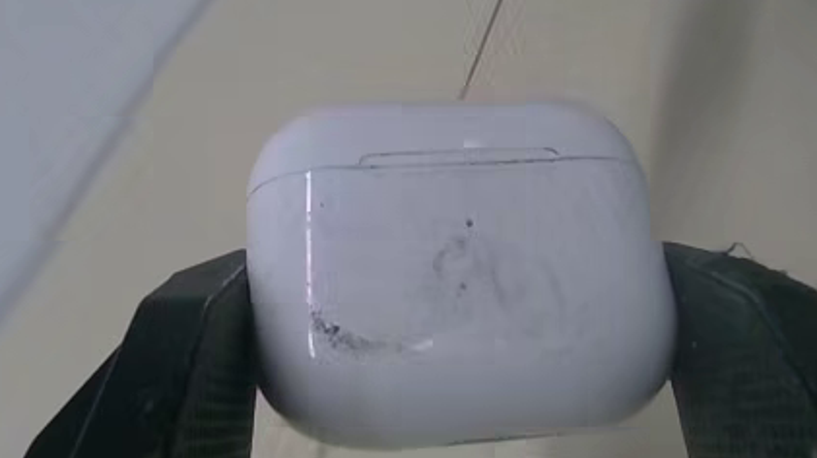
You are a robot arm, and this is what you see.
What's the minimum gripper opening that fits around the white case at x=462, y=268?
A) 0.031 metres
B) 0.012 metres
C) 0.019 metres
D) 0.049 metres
D)
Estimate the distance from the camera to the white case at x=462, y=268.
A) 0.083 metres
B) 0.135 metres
A)
